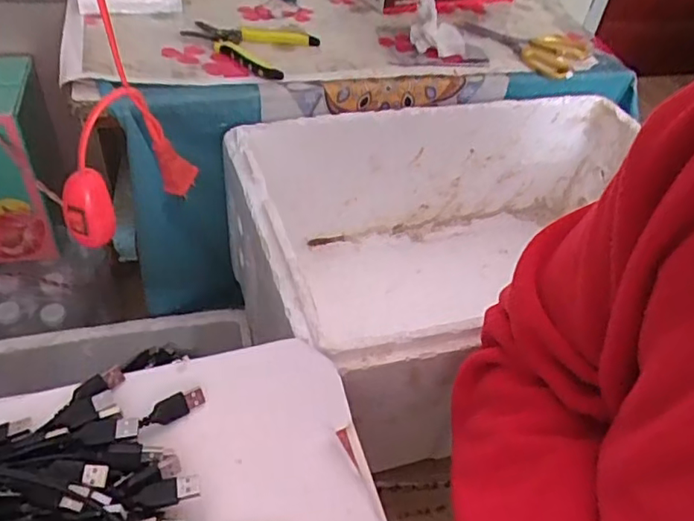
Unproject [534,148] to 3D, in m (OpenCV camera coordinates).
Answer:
(0.261, -0.156, 0.820)

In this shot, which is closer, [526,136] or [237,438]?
[237,438]

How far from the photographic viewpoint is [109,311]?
100.1 centimetres

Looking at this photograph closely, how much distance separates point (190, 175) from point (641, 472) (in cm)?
34.3

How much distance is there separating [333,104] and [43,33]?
1.251 ft

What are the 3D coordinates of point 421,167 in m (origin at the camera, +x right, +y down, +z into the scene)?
(0.099, -0.123, 0.780)

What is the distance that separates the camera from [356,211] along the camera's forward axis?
0.790 m

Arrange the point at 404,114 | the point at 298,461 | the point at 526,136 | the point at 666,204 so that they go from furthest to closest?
the point at 526,136, the point at 404,114, the point at 298,461, the point at 666,204

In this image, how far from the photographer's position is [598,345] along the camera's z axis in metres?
0.330

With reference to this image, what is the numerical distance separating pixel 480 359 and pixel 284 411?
0.146 m

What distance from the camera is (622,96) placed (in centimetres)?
82.9

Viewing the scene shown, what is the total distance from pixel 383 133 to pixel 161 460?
1.612 ft

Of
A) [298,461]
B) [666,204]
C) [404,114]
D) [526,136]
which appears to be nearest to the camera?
[666,204]

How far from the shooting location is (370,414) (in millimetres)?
512

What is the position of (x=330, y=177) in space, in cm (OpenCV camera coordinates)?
(-2.1, -10.3, 73.4)

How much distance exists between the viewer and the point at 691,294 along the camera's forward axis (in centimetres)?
23.2

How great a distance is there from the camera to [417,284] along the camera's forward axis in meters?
0.791

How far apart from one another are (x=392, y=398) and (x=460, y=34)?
520 millimetres

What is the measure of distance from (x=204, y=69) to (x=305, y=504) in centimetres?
51.5

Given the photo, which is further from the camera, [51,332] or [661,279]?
[51,332]

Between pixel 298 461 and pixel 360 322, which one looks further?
pixel 360 322

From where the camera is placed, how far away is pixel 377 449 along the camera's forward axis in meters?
0.578

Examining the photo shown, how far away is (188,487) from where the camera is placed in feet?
1.101
